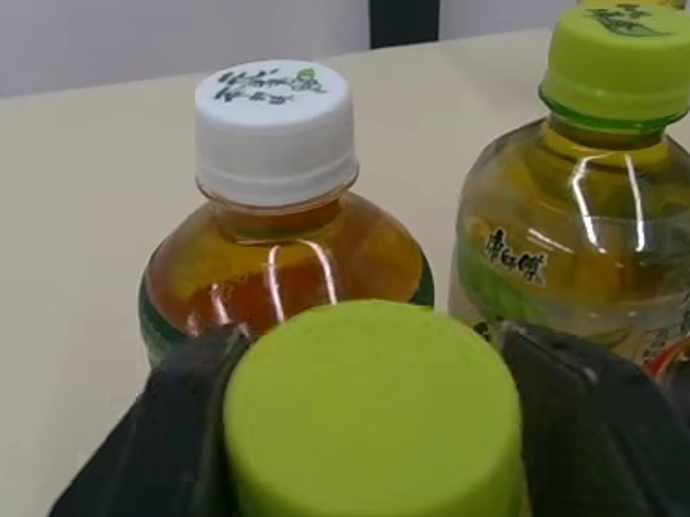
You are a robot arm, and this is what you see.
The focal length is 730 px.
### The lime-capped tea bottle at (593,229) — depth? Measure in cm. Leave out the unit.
15.5

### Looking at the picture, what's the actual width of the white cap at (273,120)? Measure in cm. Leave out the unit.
2.7

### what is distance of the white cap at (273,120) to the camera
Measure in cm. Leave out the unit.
11.7

